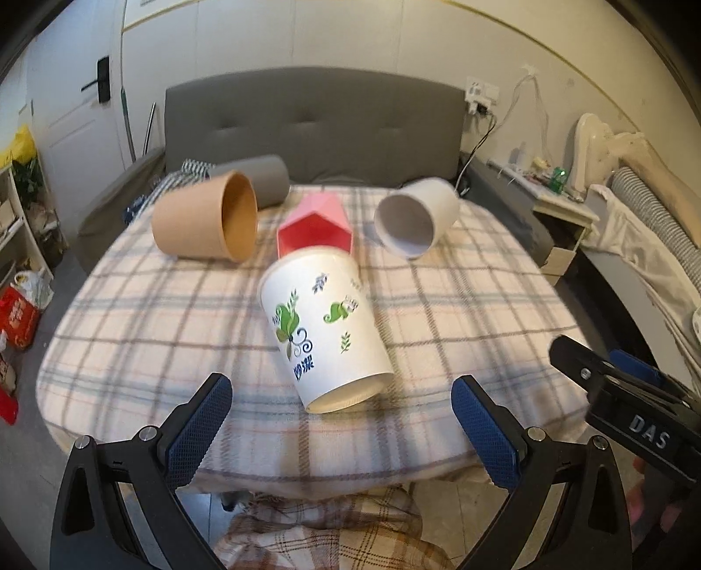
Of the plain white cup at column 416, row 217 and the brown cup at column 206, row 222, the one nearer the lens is the brown cup.
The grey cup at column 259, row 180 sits 0.29 meters from the camera.
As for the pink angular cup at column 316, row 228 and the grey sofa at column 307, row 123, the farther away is the grey sofa.
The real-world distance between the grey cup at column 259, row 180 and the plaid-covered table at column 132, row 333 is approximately 0.22 meters.
